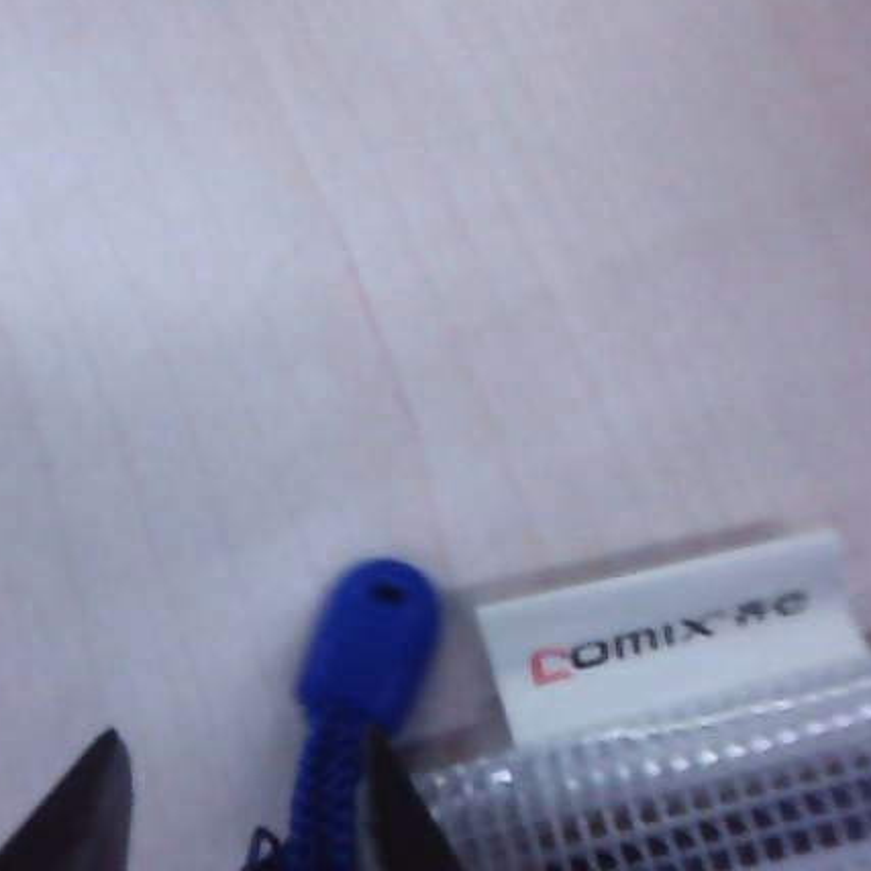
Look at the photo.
1. Tell me the width of the white label in the real world. Roughly is fine. Spell it out.
Seventeen millimetres
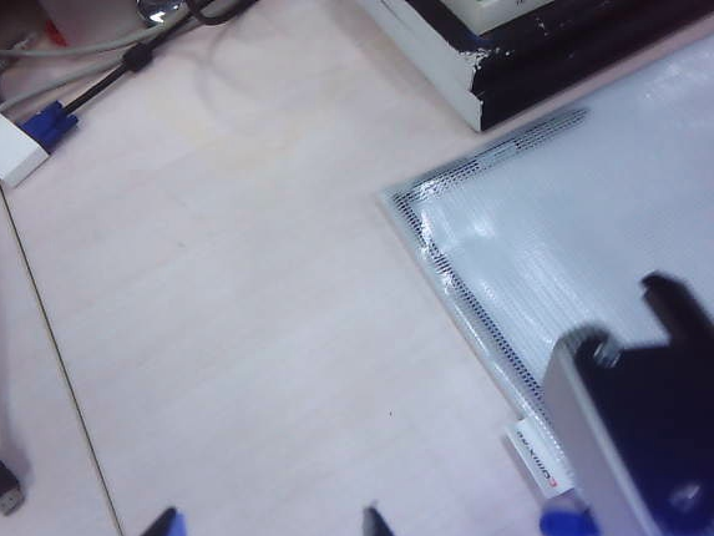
2. Tell me the width of the blue plug in the real world. Roughly is fine. Spell it out.
Thirty-five millimetres
